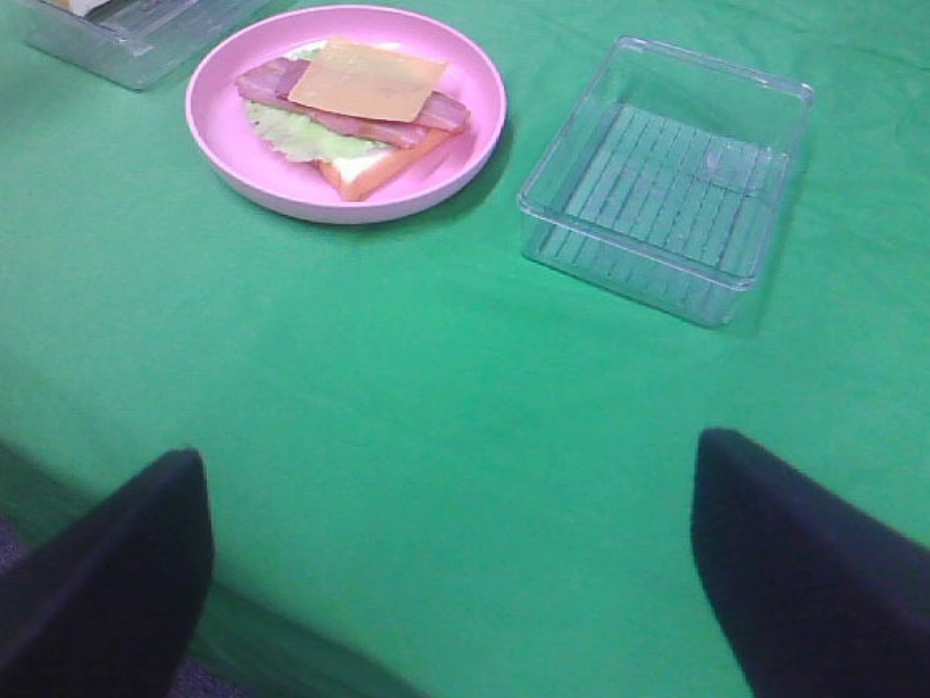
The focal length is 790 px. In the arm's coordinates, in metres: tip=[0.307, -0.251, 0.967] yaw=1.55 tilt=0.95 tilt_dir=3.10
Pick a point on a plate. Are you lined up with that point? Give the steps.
Plate: at (236, 143)
Spot straight below the gripper: (407, 697)
Error right in the picture ≈ -0.115 m
Error up in the picture ≈ 0.317 m
Picture right, in the arm's axes = (cos(yaw), sin(yaw)) = (cos(1.55), sin(1.55)) = (0.021, 1.000)
Picture up, in the arm's axes = (-sin(yaw), cos(yaw)) = (-1.000, 0.021)
Move = error right × picture right + error up × picture up = -0.115 × (0.021, 1.000) + 0.317 × (-1.000, 0.021) = (-0.319, -0.108) m
Goal = tip + move = (0.307, -0.251) + (-0.319, -0.108) = (-0.012, -0.359) m
Distance to move = √((-0.319)² + (-0.108)²) = 0.337 m
Lined up (within 0.02 m)? 0.337 ≥ 0.02, so no
